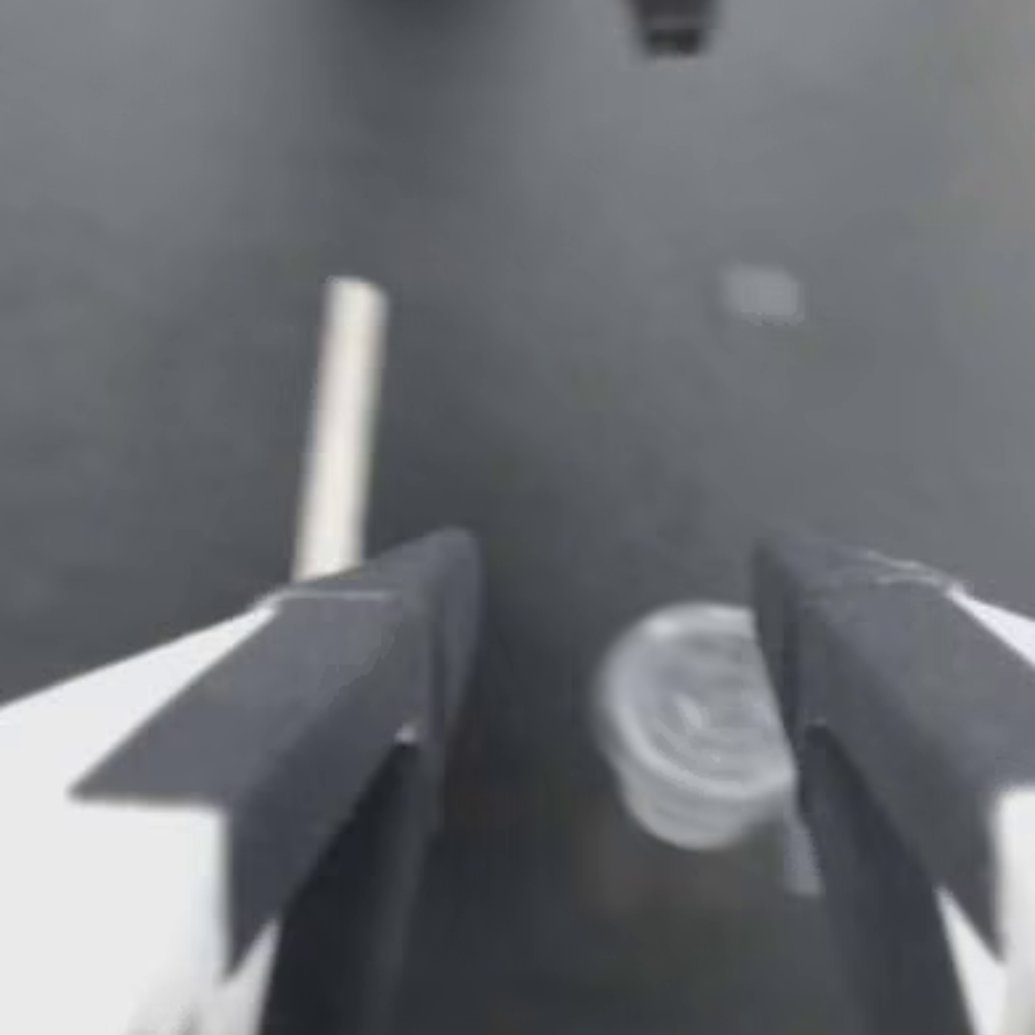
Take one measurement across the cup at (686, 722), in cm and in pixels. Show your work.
Actual size ≈ 4.8 cm
Edge pixels: (656, 612), (721, 849)
Size in the image = √((721 - 656)² + (849 - 612)²) = 246 px
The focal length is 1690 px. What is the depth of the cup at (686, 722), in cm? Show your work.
Depth = focal length × actual size / size in the image = 1690 × 4.8 / 246 = 33.0 cm
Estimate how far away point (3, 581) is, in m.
0.346
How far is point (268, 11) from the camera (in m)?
0.480
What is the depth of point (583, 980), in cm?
31.0
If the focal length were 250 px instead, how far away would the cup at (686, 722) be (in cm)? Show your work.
Depth = focal length × actual size / size in the image = 250 × 4.8 / 246 = 4.9 cm
